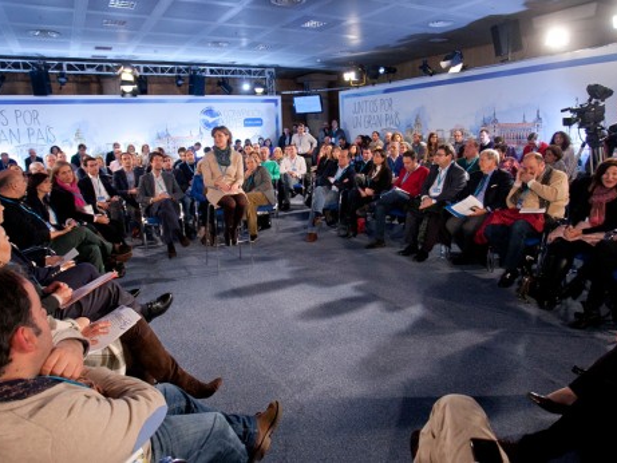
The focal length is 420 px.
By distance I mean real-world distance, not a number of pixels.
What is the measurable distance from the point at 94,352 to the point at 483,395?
80.8 inches

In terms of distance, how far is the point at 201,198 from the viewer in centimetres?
597

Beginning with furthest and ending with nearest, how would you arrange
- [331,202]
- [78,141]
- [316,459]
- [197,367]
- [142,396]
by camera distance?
1. [78,141]
2. [331,202]
3. [197,367]
4. [316,459]
5. [142,396]

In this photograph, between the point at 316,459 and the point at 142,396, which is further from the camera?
the point at 316,459

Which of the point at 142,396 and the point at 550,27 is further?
the point at 550,27

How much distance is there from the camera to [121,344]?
7.07ft

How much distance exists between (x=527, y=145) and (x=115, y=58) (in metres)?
9.49

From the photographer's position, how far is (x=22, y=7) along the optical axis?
5.78 meters

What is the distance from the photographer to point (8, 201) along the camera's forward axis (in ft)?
11.4

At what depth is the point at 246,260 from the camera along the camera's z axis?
17.0 feet

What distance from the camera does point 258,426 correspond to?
1.75 metres

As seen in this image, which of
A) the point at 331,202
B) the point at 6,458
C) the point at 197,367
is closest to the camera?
the point at 6,458

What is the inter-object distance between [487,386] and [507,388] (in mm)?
106

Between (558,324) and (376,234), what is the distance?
2692 mm

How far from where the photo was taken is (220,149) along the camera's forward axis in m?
5.07

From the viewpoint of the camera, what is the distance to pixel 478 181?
4722 mm

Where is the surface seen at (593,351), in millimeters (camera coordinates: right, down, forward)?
(1886, 793, 2774)

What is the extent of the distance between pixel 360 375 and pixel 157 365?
47.8 inches

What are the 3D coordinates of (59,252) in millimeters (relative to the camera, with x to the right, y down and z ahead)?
(-2410, 202, 3996)

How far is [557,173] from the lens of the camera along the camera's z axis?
389cm

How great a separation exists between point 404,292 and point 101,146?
378 inches

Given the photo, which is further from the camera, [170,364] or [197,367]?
[197,367]

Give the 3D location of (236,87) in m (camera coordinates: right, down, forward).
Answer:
(-2.59, -5.14, 14.82)
